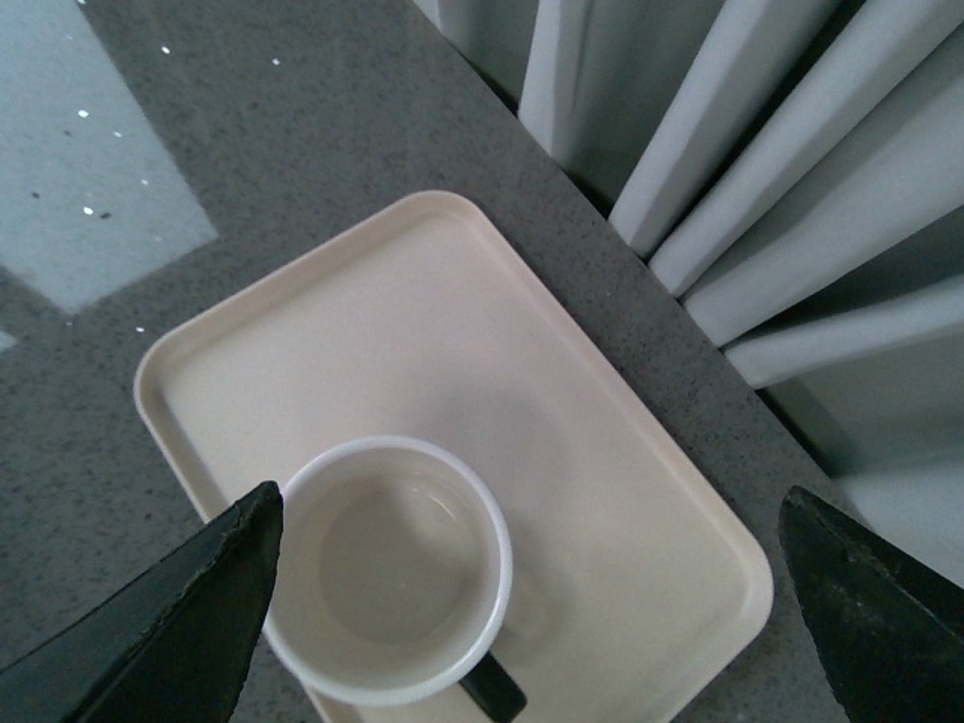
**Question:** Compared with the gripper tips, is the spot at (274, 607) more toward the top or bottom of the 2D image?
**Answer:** bottom

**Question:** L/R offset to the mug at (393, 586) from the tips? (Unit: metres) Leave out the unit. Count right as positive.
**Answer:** -0.052

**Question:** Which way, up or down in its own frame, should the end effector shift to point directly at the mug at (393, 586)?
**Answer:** down

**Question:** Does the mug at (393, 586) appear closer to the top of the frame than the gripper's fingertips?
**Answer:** no

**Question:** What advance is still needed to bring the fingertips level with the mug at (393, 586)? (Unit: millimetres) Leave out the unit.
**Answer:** 125

